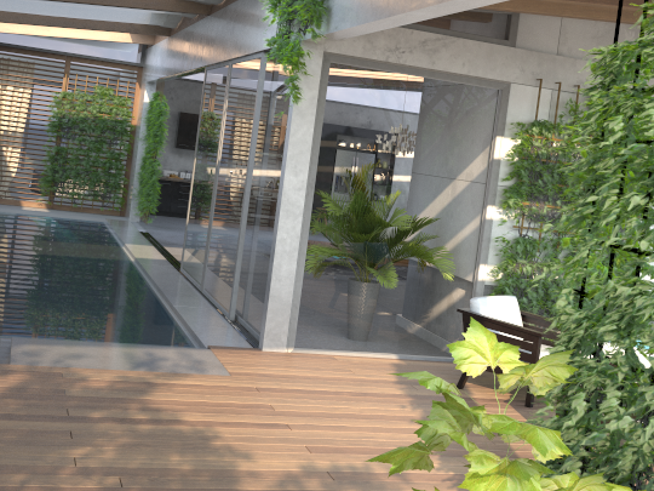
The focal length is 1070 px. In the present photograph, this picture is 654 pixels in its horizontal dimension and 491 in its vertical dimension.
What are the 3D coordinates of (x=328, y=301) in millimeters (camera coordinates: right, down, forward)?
(22, 494, 9651)

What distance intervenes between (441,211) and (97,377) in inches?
141

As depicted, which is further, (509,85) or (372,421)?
(509,85)

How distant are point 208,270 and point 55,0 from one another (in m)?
4.29

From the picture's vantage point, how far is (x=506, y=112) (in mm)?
9861

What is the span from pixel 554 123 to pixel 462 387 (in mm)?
2678

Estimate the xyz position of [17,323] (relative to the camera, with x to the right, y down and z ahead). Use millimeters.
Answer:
(-2754, 685, 9971)

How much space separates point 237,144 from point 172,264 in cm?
396

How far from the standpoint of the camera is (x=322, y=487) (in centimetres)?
583

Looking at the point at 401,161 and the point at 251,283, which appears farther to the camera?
the point at 251,283

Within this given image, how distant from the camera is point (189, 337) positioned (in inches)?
402

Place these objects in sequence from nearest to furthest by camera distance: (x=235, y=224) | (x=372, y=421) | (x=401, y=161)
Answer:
1. (x=372, y=421)
2. (x=401, y=161)
3. (x=235, y=224)

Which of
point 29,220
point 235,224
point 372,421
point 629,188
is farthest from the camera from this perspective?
point 29,220

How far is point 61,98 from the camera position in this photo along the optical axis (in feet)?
70.9

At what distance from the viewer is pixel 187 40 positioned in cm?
1625

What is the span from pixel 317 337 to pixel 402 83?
2.40 metres

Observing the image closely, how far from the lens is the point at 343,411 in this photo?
7.60 meters

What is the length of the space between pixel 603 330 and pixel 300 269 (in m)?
5.69

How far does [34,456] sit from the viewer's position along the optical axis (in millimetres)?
5859

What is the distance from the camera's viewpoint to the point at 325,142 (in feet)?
31.1

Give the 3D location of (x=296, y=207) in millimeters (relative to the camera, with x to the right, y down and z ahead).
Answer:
(-265, -330, 9421)

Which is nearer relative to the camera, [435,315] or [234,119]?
[435,315]

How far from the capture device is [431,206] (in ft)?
32.2
